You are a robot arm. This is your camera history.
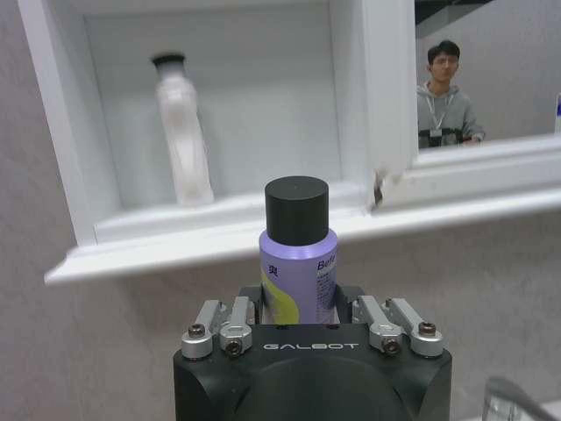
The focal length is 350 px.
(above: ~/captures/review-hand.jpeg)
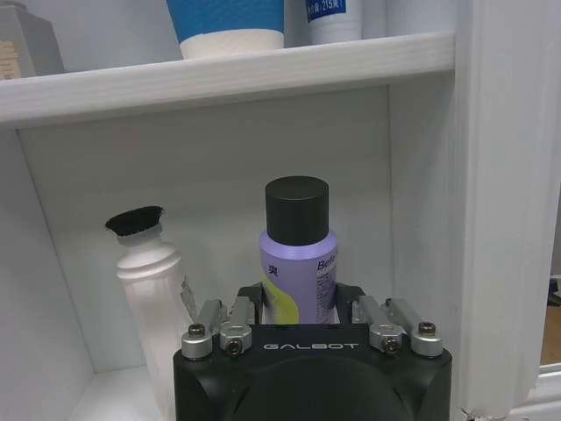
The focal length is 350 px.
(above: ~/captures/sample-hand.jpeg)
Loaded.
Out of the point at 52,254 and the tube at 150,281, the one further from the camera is the point at 52,254.
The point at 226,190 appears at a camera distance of 0.260 metres.
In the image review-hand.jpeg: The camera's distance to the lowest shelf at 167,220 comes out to 0.338 metres.
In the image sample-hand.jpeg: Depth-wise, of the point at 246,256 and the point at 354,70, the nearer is the point at 354,70.
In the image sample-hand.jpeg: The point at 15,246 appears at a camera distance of 0.219 metres.
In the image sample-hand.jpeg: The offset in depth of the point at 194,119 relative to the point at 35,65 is 0.063 metres.
